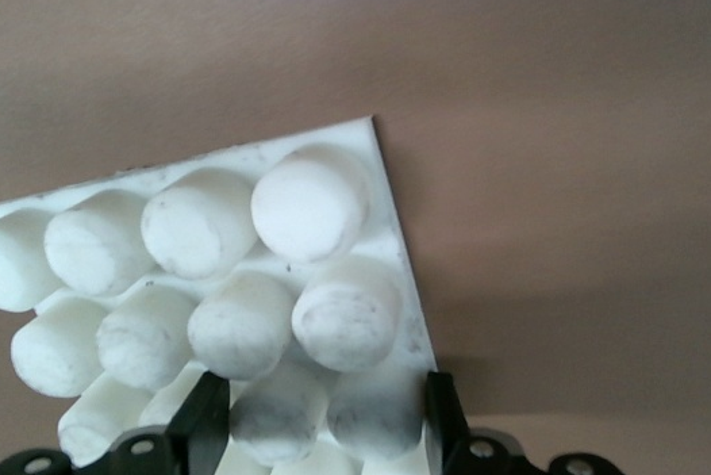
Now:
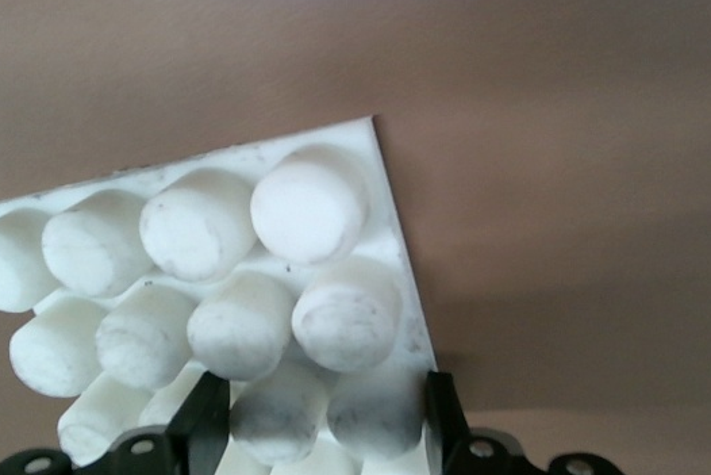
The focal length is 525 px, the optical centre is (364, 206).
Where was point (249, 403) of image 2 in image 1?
moved
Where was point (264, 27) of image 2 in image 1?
[14, 163]
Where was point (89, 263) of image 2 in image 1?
moved
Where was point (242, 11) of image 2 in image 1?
out of view
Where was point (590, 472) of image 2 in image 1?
on the gripper
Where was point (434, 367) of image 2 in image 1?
on the gripper
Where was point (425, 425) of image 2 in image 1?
on the gripper
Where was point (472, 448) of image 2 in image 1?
on the gripper
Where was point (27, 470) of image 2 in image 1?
on the gripper
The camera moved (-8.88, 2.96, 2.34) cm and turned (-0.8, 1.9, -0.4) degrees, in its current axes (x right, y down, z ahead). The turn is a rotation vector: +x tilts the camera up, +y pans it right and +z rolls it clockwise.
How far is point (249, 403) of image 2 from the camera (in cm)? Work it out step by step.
Match in image 1: it moved, so can't triangulate
Depth ≈ 14.6 cm
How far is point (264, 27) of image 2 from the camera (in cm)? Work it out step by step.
Match in image 1: (14, 163)
Lens distortion: small
Without the rotation = (14, 163) rotated by (0.8, -1.9, 0.4) degrees = (-12, 152)
Parallax in x = -12 - 264 = -276 px
Pixels from centre = -12 - 364 = -376 px
Depth = (focal length * move right - pixels from centre * move ahead) / parallax = (525 * (-8.88) - (-376) * 2.34) / (-276) = (-4662 - (-879.84)) / (-276) = -3782.16 / (-276) = 13.7 cm
